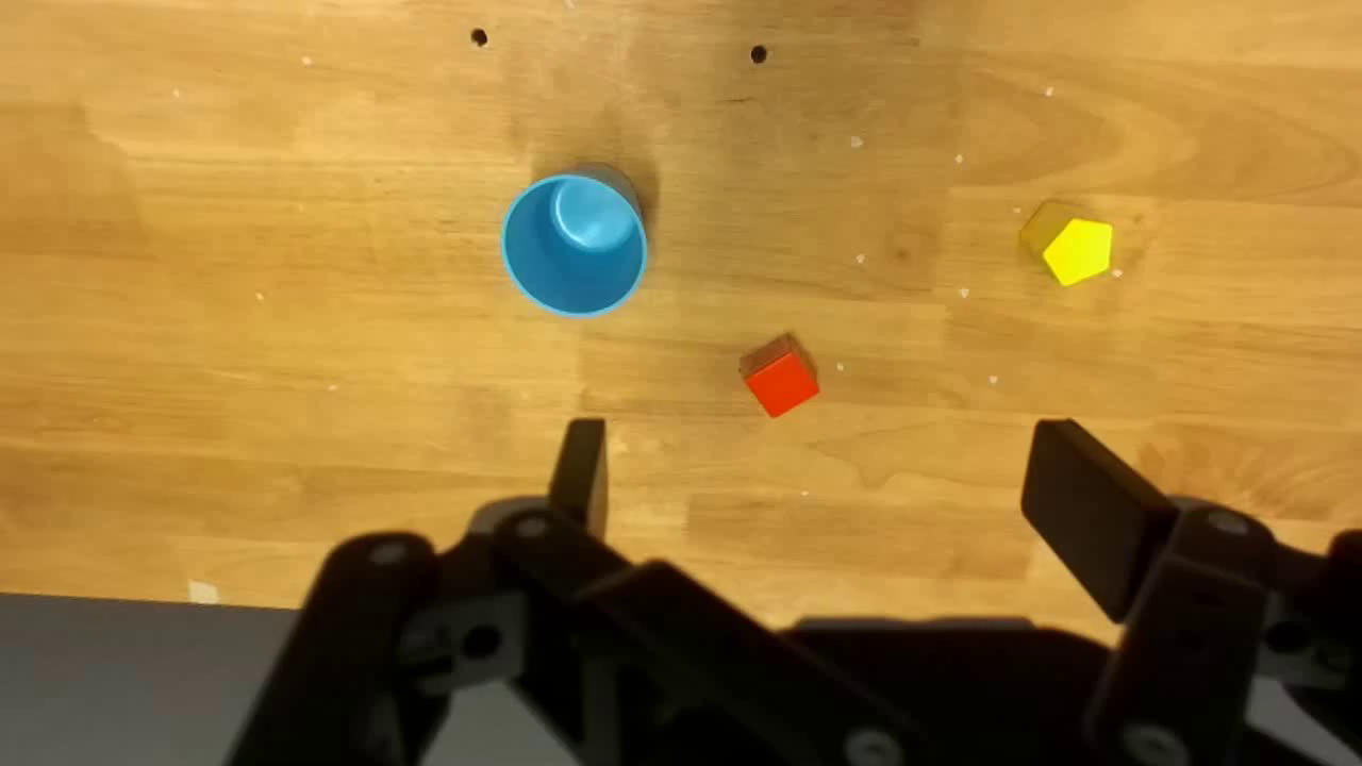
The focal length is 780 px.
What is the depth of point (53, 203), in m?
0.514
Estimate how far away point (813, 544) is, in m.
0.604
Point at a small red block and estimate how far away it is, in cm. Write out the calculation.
Position in the image: (782, 382)
Edges: (762, 346), (798, 406)
Size in the image = sqrt((798 - 762)^2 + (406 - 346)^2) = 70 px
Real size ≈ 4.7 cm
Distance = focal length * real size / size in the image = 780 * 4.7 / 70 = 52.4 cm
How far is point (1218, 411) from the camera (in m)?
0.537
